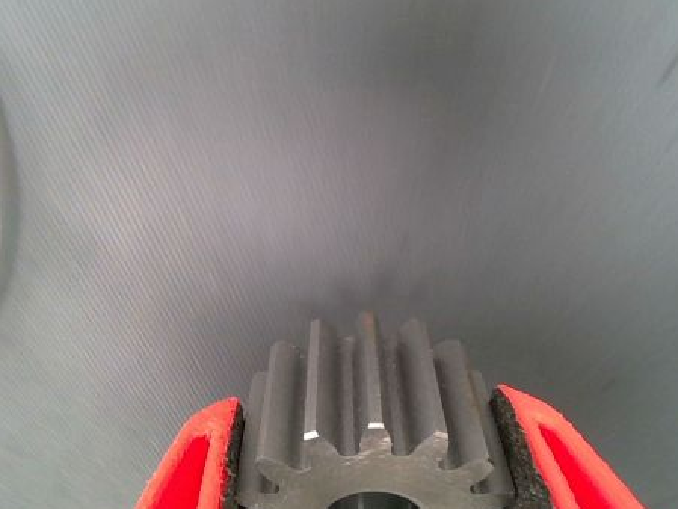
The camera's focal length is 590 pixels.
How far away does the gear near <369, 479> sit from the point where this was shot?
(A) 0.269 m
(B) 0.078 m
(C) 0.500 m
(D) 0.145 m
(B) 0.078 m
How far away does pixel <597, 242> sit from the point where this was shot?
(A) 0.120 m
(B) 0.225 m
(A) 0.120 m
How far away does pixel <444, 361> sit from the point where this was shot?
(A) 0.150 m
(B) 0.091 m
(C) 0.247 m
(B) 0.091 m
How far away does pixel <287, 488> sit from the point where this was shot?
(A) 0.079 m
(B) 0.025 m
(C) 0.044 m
(A) 0.079 m
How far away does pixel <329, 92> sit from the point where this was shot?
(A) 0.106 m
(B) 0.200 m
(A) 0.106 m
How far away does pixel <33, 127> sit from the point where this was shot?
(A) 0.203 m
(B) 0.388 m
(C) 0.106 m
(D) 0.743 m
(C) 0.106 m
